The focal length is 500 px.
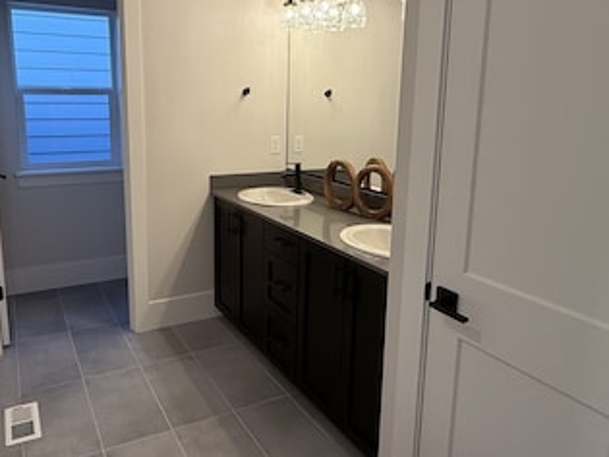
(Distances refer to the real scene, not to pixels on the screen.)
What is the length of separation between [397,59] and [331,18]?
55cm

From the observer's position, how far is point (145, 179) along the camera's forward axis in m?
2.91

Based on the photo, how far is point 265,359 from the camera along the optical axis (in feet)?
9.46

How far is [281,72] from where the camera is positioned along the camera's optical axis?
3.23m

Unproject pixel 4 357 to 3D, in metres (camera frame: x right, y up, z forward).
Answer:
(-1.72, -0.72, 2.79)

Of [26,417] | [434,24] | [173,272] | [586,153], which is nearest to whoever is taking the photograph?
[586,153]

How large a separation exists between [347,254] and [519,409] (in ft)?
2.88

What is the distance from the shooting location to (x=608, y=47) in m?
1.01

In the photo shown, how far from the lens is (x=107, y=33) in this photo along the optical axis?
3.72m

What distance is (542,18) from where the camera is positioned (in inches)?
43.4

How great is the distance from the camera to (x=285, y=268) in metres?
2.51

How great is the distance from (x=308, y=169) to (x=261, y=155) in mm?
330

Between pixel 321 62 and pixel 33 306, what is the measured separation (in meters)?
2.56

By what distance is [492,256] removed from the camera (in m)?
1.29

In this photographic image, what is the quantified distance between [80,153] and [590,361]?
3.71m

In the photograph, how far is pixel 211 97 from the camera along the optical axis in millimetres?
3026

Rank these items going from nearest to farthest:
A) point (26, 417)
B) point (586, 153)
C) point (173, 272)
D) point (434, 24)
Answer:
point (586, 153)
point (434, 24)
point (26, 417)
point (173, 272)

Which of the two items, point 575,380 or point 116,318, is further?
point 116,318

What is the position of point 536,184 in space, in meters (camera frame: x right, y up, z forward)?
(0.51, 0.10, 1.17)

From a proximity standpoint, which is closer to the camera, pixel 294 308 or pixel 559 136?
pixel 559 136

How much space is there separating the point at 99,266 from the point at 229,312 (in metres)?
1.40

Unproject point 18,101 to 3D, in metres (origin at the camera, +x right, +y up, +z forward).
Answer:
(-2.10, 0.94, 3.46)

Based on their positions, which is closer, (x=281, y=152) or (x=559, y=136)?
(x=559, y=136)
